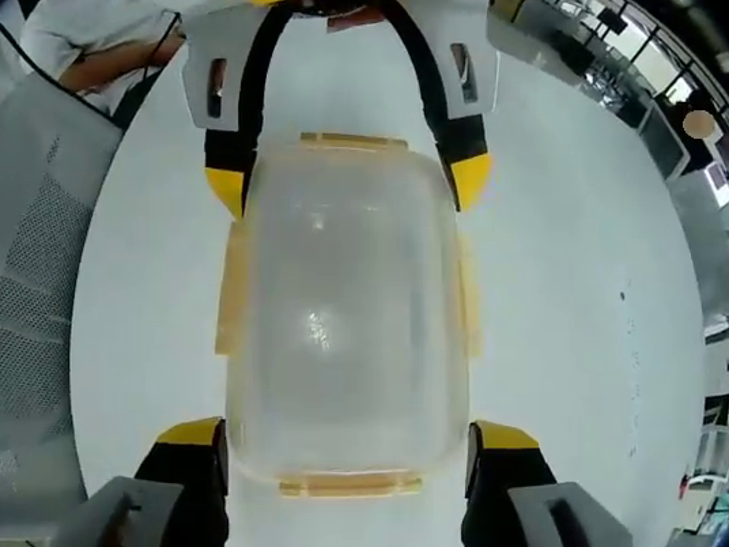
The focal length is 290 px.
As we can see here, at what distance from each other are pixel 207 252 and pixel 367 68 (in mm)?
286

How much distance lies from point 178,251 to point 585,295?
376mm

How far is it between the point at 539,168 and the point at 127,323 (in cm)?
43.7

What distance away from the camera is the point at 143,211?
0.19m

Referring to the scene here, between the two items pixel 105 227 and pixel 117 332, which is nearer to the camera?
pixel 117 332

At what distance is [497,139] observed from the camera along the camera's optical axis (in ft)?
0.91

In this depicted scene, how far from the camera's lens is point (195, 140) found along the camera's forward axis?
0.22 m

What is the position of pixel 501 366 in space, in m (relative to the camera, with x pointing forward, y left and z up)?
(0.195, -0.107, -0.070)

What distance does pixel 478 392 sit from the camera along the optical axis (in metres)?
0.19

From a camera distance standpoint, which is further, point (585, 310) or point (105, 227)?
point (585, 310)

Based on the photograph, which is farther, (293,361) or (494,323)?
(494,323)

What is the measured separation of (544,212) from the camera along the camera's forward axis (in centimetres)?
25.4

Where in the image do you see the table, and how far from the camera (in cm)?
(562, 276), 23.2 cm

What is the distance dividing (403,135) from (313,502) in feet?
1.03

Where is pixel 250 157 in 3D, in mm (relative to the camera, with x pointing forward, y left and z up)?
(119, 52, 55)

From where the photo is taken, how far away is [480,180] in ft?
0.44

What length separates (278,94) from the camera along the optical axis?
0.830 ft

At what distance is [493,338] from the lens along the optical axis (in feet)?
0.66

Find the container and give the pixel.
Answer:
(346, 317)
